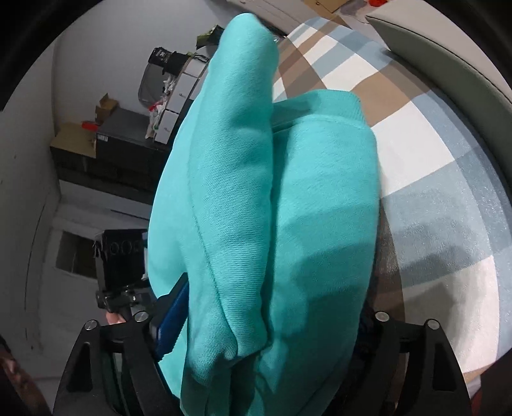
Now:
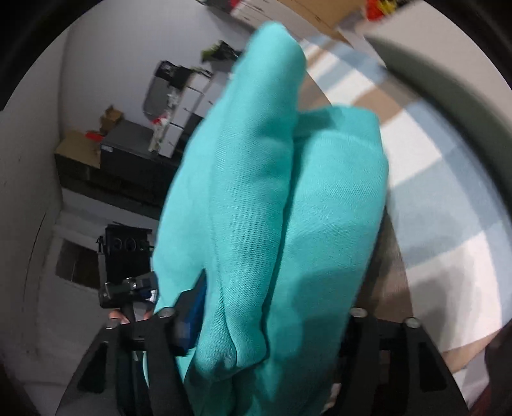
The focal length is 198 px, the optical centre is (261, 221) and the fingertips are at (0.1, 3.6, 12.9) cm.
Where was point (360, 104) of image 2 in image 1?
[358, 92]
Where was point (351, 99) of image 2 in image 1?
[350, 83]
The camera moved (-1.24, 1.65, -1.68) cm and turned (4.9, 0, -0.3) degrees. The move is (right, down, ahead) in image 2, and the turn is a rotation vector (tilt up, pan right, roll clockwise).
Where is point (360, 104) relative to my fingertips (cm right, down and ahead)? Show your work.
In image 1: (358, 92)
Lens distortion: too large to triangulate
Depth by eye ≈ 16.2 cm
Right of the camera ≈ 10.5 cm
Down from the camera ≈ -12.4 cm
Offset = (right, down, depth) − fingertips = (10.5, -12.4, 16.2) − (0.1, 3.6, 12.9) = (10.4, -16.0, 3.3) cm
Is that point where the fingertips would close? no
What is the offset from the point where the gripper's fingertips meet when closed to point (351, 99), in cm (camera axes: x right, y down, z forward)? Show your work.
In image 1: (350, 83)
Lens distortion: too large to triangulate
Depth by eye ≈ 17.3 cm
Right of the camera ≈ 10.2 cm
Down from the camera ≈ -13.8 cm
Offset = (right, down, depth) − fingertips = (10.2, -13.8, 17.3) − (0.1, 3.6, 12.9) = (10.1, -17.4, 4.4) cm
Is that point where the fingertips would close? no
